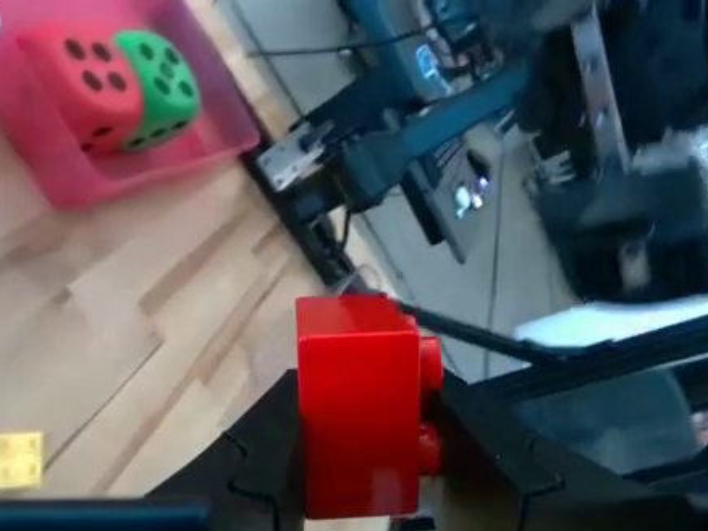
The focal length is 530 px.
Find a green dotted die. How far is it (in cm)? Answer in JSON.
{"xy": [159, 65], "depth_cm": 46.1}
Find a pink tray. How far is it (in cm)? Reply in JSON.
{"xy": [80, 180], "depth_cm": 39.1}
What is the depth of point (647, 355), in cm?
63.1
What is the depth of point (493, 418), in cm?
8.0
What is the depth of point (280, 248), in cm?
66.6
